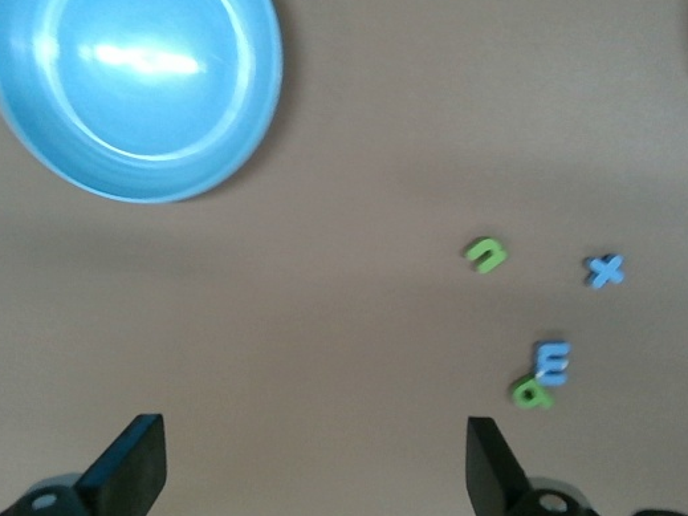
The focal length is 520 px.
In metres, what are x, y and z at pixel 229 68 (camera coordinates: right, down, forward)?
(-0.080, -0.133, 0.358)

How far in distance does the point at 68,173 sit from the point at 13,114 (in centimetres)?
5.1

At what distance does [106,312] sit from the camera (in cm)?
41.5

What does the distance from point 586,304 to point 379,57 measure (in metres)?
0.252

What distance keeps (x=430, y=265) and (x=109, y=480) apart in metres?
0.314

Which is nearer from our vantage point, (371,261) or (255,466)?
(371,261)

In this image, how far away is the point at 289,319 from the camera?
0.416 m

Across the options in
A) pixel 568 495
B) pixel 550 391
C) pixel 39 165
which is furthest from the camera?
pixel 550 391

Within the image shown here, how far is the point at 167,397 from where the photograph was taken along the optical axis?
43.6 cm

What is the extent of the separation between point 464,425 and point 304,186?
9.63 inches

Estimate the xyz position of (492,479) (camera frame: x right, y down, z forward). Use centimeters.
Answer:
(3.5, 5.2, 12.1)

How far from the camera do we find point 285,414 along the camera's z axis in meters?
0.439

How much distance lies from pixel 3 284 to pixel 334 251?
0.875 ft

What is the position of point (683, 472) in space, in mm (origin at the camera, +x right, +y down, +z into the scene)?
(302, 191, 453)

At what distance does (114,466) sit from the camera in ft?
0.396

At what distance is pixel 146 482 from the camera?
0.455 ft

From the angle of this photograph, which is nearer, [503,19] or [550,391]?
[503,19]

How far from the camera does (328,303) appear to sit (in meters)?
0.412

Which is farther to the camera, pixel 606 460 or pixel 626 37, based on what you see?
pixel 606 460

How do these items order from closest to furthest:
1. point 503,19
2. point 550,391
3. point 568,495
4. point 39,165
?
point 568,495
point 503,19
point 39,165
point 550,391

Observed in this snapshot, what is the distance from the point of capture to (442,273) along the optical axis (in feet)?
1.328

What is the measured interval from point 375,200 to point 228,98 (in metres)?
0.130

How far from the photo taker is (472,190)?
1.268 feet
